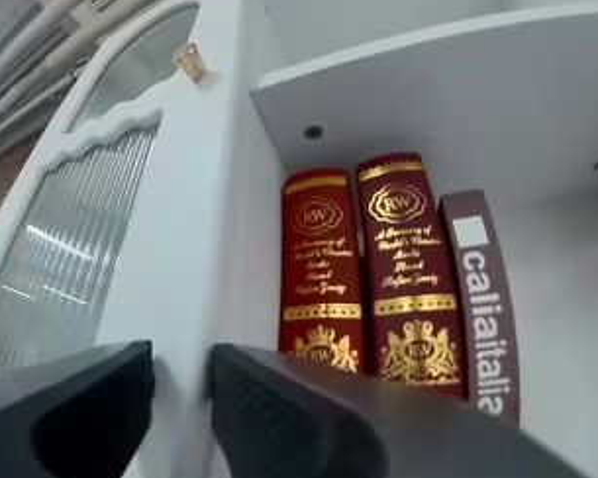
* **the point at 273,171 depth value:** 22.1 cm
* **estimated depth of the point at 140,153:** 18.9 cm
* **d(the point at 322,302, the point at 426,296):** 6.1 cm
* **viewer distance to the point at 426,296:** 18.3 cm
